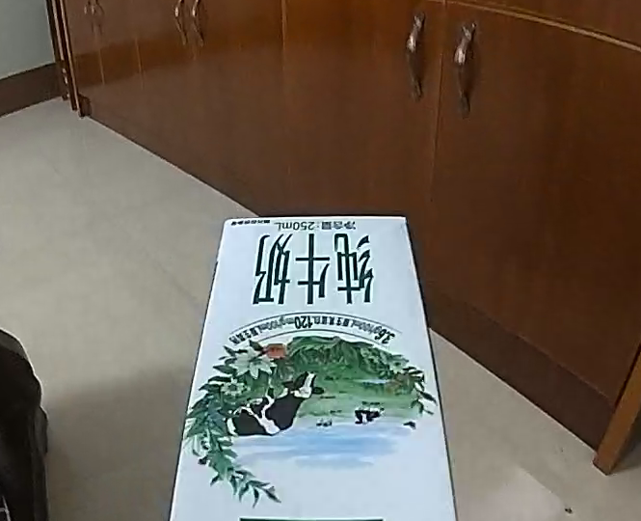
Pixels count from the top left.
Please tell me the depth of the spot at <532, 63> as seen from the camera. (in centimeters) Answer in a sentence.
The photo places the spot at <532, 63> at a depth of 67 centimetres.
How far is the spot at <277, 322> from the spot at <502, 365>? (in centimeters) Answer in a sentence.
From the spot at <277, 322> to the spot at <502, 365> it is 82 centimetres.
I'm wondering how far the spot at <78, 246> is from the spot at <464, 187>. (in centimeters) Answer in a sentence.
Going straight from the spot at <464, 187> to the spot at <78, 246> covers 91 centimetres.
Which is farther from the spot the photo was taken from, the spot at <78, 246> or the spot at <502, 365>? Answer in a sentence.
Of the spot at <78, 246> and the spot at <502, 365>, the one sitting further away is the spot at <78, 246>.
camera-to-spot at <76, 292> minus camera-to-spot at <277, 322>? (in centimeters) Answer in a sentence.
The extra depth of the spot at <76, 292> over the spot at <277, 322> is 101 centimetres.
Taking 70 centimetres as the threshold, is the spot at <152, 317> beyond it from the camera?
yep
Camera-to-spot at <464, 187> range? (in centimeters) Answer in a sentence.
From the look of it, the spot at <464, 187> is 83 centimetres from the camera.
